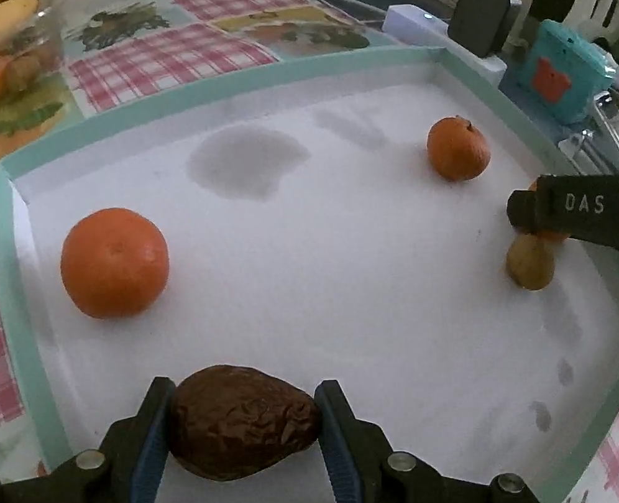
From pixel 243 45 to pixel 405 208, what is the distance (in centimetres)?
16.7

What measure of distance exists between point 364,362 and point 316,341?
0.020 m

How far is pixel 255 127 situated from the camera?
194 mm

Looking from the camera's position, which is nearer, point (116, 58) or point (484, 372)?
point (484, 372)

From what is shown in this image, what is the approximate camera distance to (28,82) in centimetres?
19.7

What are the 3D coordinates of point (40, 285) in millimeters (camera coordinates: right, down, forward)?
(-108, 12, 126)

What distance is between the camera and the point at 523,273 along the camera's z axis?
16.3cm

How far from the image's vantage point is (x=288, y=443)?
93 mm

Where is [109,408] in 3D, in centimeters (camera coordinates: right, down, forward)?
(-6.7, 5.4, 10.9)

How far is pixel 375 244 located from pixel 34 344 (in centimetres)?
14.2

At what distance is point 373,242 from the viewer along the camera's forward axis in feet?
0.550

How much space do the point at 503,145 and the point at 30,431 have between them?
12.10 inches

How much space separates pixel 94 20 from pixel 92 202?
0.257 metres

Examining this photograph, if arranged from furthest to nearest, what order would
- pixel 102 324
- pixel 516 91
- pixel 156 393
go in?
pixel 516 91 → pixel 102 324 → pixel 156 393

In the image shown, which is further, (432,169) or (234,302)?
(432,169)

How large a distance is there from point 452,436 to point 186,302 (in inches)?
4.55

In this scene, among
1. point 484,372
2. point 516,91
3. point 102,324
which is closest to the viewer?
point 102,324

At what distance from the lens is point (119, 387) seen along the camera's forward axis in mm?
114

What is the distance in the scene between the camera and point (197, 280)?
142mm

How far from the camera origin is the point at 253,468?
0.090 metres

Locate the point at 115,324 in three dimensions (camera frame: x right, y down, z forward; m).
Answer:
(-0.071, 0.026, 0.126)

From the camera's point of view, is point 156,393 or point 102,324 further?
point 102,324

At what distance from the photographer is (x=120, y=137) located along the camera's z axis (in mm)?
158
